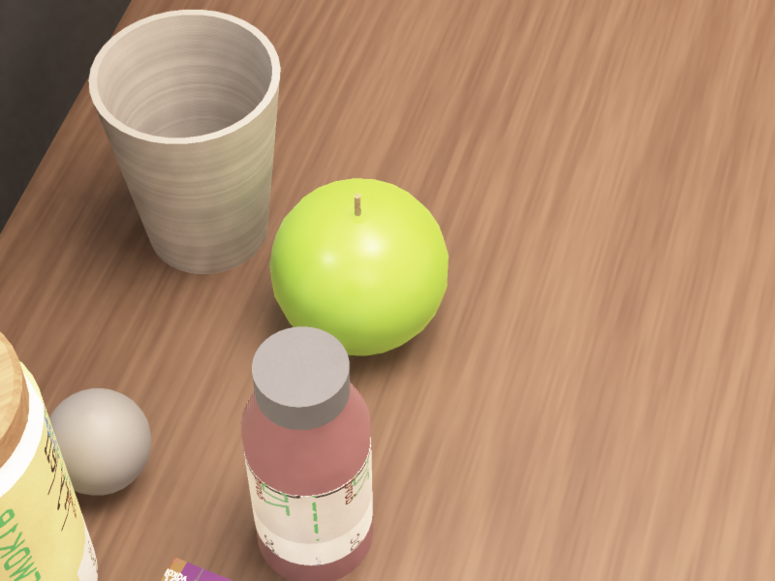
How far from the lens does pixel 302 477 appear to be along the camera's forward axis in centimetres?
46.8

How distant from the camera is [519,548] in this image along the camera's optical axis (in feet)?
1.755

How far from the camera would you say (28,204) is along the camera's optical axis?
63.5 cm

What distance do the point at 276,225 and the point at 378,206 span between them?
0.088 m

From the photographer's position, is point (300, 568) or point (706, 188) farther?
point (706, 188)

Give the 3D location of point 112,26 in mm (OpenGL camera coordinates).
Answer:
(-129, 124, -696)

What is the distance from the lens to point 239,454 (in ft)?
1.835

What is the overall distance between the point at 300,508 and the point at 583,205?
0.711ft

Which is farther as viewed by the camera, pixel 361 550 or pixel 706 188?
pixel 706 188

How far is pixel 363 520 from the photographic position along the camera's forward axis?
511mm

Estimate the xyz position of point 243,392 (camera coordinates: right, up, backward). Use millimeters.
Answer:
(-56, -40, -576)

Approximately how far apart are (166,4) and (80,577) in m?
0.318

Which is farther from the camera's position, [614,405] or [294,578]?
[614,405]

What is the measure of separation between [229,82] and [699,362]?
8.60 inches

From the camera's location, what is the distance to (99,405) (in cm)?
52.7

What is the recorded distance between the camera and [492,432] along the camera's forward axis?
1.853 ft

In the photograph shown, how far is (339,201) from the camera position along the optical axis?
553 mm

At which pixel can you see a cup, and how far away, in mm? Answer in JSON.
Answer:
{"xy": [190, 96], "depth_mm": 604}

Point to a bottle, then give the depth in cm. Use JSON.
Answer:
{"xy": [308, 457], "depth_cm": 46.4}
